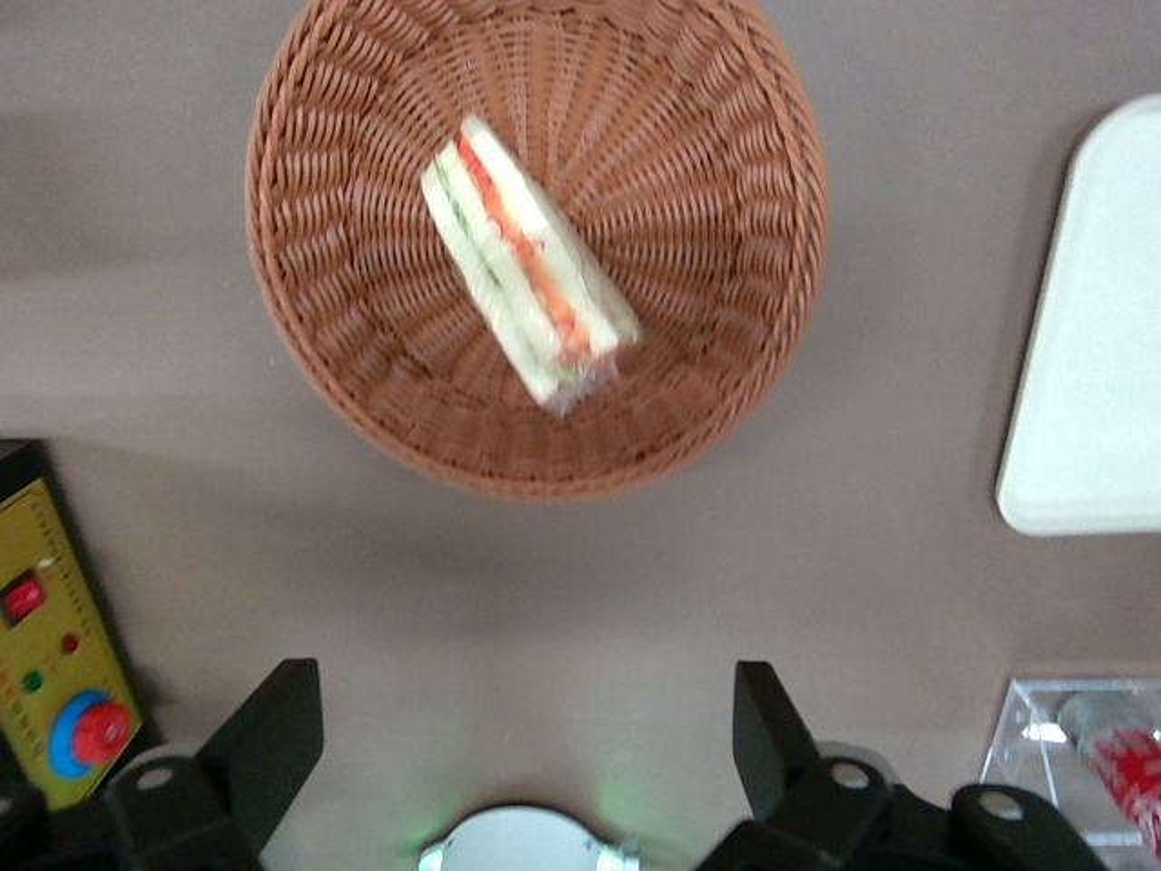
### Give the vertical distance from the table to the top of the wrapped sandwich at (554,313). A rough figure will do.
Its top is 13 cm up.

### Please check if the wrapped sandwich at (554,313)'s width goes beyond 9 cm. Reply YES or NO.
NO

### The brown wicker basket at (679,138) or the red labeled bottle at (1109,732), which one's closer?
Should be the brown wicker basket.

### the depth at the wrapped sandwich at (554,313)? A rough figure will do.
31 cm or so.

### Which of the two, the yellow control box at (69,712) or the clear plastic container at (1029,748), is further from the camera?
The clear plastic container sits farther back.

